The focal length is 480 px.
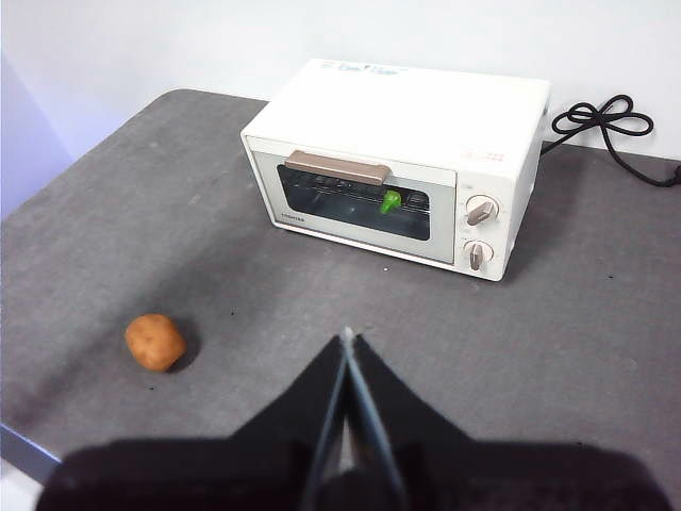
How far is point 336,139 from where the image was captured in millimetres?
595

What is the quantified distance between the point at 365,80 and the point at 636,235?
1.472 feet

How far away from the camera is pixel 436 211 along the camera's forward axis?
0.591 metres

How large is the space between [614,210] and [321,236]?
17.59 inches

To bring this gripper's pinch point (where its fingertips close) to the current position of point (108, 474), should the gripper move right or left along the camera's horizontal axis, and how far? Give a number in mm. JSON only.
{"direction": "left", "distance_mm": 26}

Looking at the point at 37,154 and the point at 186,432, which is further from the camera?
the point at 37,154

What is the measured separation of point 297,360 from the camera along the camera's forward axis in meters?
0.624

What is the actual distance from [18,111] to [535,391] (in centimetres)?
163.8

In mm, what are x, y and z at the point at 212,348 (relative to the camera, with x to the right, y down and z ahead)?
(-186, 128, 651)

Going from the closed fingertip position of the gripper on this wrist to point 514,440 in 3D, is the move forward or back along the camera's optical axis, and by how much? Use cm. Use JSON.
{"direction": "forward", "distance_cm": 39.1}

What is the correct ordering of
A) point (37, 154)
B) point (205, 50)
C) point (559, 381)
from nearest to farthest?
point (559, 381)
point (205, 50)
point (37, 154)

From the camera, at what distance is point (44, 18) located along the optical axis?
3.914ft

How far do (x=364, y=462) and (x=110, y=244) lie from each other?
0.826 meters

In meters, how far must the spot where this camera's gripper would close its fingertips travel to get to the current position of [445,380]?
0.478

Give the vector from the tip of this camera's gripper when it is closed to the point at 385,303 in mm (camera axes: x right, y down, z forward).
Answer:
(51, 44, 532)

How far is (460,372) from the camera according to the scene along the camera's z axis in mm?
585

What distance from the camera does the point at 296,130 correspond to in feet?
2.037

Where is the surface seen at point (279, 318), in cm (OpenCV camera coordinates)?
(-9.8, 9.1, 67.1)

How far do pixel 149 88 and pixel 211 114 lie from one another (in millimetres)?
273

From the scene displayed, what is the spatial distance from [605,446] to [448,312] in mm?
230

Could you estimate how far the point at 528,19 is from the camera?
0.737 m

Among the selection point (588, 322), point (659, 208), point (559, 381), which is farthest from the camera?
point (659, 208)

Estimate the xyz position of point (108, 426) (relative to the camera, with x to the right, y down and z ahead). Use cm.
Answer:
(-29.7, 21.3, 59.4)

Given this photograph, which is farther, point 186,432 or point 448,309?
point 448,309

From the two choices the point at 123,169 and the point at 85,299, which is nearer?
the point at 85,299

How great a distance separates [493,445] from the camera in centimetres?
5.8

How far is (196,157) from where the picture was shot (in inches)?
37.68
